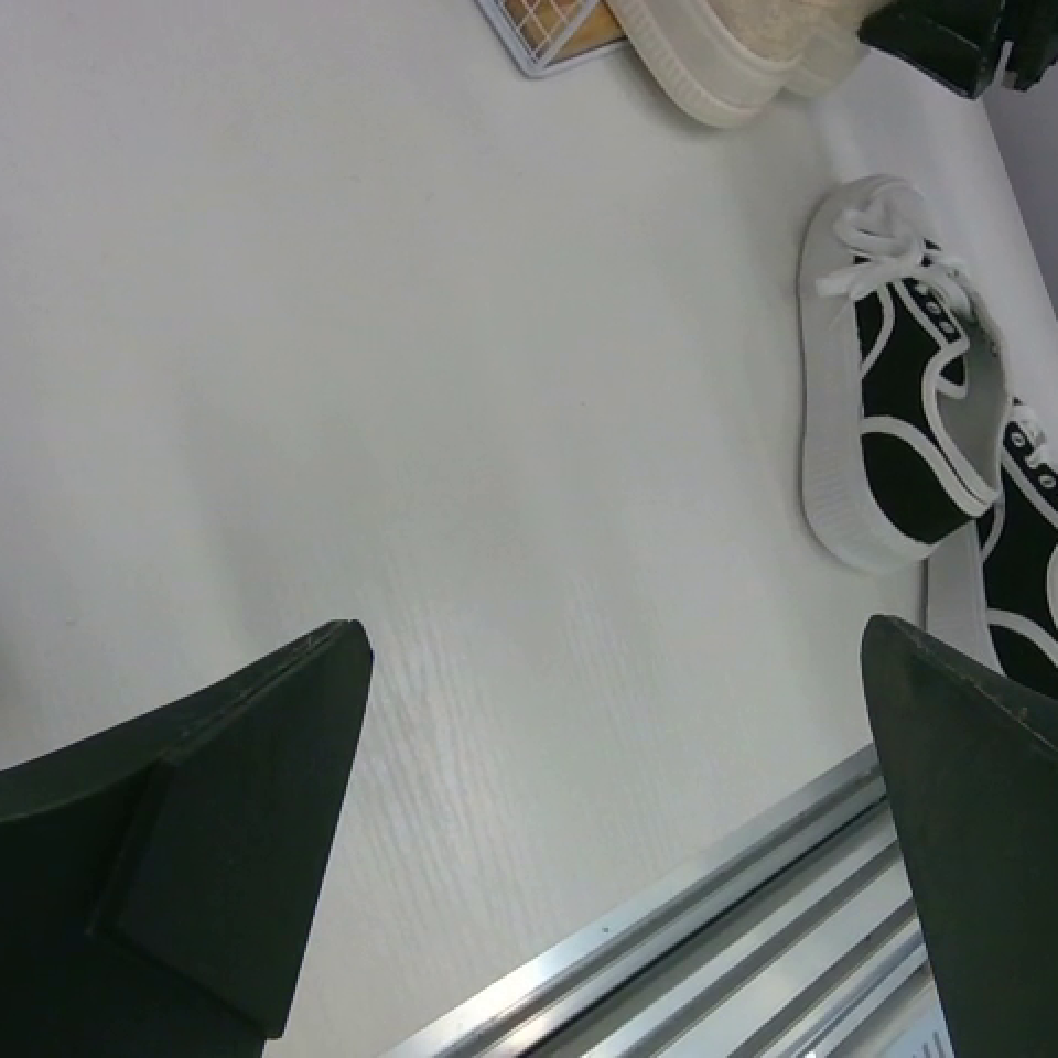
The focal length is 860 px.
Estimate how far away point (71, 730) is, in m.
0.252
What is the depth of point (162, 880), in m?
0.084
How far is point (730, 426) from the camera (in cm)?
43.9
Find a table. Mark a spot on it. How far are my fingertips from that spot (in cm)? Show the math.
Where the fingertips would meet: pixel (612, 641), depth ≈ 14.9 cm
Table: pixel (613, 642), depth ≈ 37.1 cm
Forward = object depth − fingertip depth = 37.1 − 14.9 = 22.2 cm
Right of the fingertips ≈ 0.2 cm
Down from the fingertips ≈ 2.9 cm
Straight-line distance = √(forward² + right² + down²) = √(22.2² + 0.2² + 2.9²) = 22.4 cm
